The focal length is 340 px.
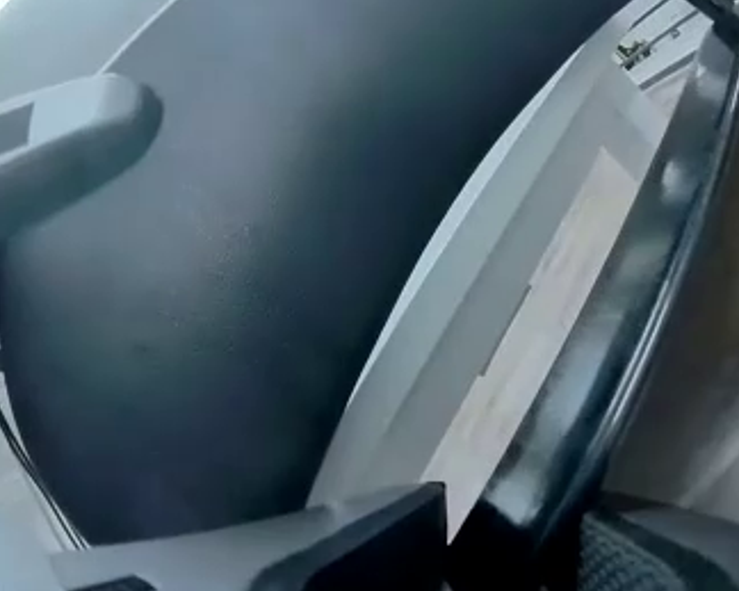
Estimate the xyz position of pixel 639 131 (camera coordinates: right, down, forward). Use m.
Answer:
(0.247, -0.169, 0.247)

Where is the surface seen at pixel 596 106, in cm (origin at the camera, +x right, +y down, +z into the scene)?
(18.7, -17.6, 23.9)

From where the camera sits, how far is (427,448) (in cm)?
21.1

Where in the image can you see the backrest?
(283,176)

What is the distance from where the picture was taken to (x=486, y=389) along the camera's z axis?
63.59 inches

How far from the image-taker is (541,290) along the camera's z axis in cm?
164.2

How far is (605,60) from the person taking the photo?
0.616ft

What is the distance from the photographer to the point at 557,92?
0.606ft

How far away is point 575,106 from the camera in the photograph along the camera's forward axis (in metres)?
0.187

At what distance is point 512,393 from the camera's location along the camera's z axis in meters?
1.389

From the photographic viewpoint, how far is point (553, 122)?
0.185 metres
